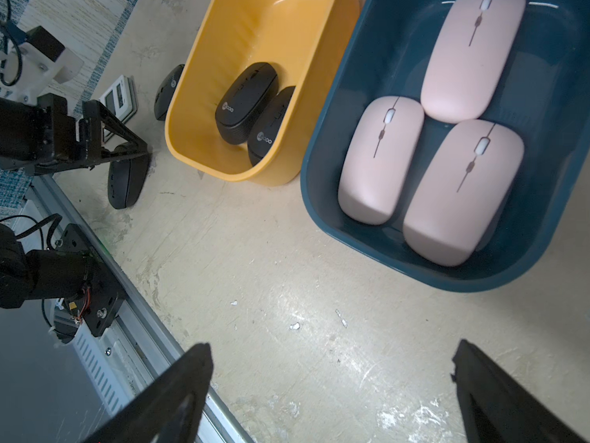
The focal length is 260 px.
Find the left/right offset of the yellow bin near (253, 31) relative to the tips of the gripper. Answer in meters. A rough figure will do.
About 0.10 meters left, I think.
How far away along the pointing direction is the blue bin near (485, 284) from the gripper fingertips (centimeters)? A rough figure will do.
Looks like 5 centimeters.
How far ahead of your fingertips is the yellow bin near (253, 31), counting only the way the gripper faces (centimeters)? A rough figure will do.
34 centimeters in the pointing direction.
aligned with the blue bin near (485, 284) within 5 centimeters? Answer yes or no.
no
